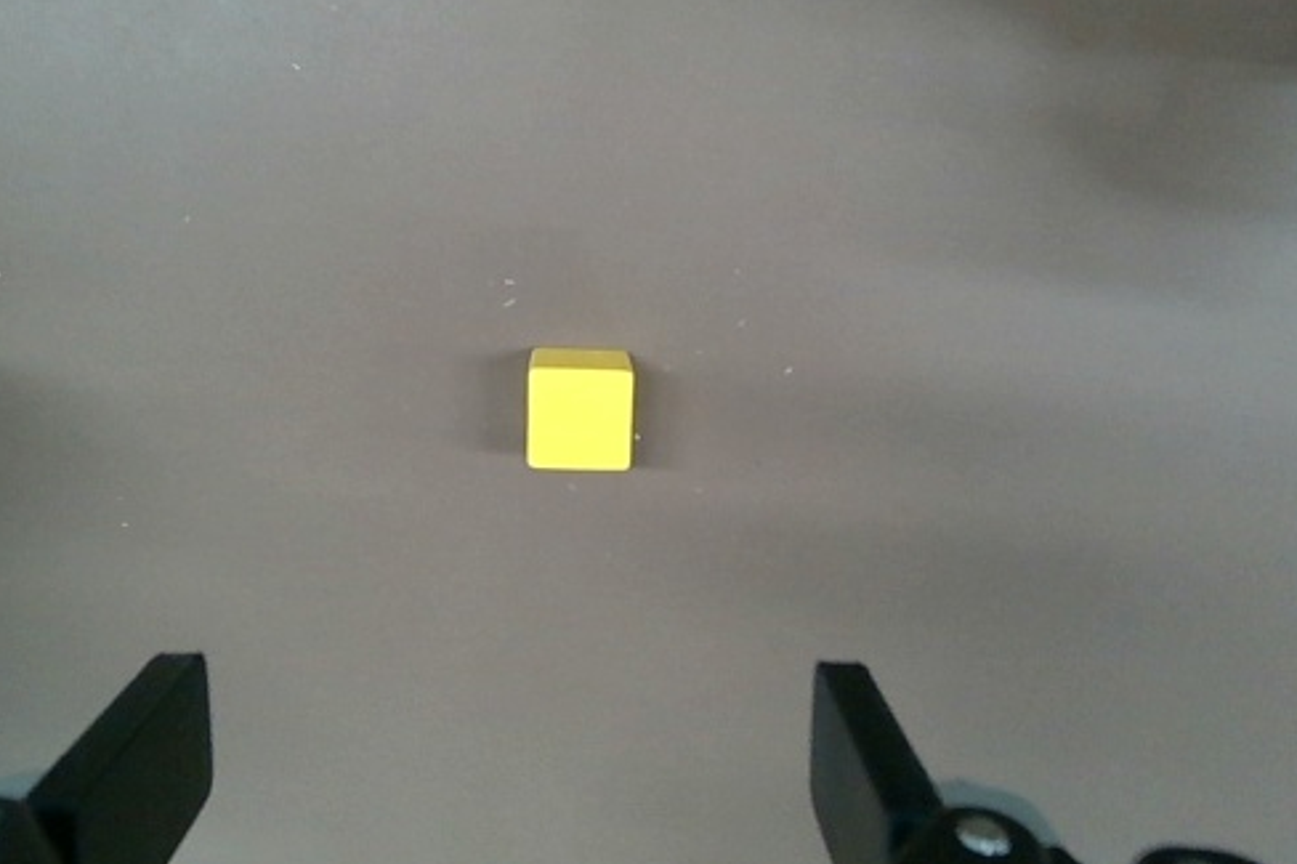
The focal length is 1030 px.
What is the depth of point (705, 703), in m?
0.57
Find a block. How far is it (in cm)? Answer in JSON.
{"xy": [578, 386], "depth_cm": 48.7}
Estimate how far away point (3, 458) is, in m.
0.55
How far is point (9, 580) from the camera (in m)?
0.56
